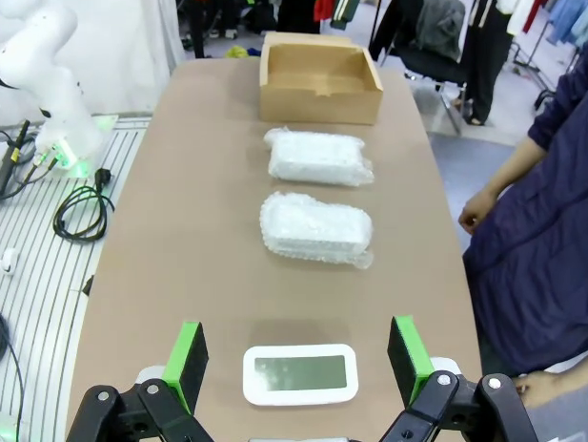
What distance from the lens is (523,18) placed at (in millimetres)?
1606

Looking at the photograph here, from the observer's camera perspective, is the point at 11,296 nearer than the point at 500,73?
Yes

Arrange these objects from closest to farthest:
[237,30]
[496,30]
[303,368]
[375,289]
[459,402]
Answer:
[459,402] → [303,368] → [375,289] → [496,30] → [237,30]

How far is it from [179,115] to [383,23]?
1966 mm

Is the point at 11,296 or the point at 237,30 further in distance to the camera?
the point at 237,30

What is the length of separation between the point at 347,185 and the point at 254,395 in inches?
15.22

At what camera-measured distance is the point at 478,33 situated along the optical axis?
72.18 inches

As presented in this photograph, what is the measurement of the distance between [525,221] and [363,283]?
30.9 centimetres

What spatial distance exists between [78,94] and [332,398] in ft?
2.761

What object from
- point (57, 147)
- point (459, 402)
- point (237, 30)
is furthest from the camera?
point (237, 30)

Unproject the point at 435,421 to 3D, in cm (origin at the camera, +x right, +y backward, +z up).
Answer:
(3.8, -7.6, -5.3)

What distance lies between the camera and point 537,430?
110.8 cm

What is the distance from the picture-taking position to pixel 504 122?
7.704 feet

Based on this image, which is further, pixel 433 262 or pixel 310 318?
pixel 433 262

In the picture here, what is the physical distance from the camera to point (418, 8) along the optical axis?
74.64 inches

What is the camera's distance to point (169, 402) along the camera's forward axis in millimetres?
87

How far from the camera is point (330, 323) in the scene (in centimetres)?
46.7

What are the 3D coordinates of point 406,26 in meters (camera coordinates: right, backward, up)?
(0.761, -2.013, 1.321)

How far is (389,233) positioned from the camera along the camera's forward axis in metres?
0.558

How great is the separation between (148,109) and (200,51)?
550 mm

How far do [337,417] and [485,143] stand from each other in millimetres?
2325

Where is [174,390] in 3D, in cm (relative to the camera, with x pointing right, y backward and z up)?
(-3.8, -9.7, -5.4)

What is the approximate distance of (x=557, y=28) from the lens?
207.8cm
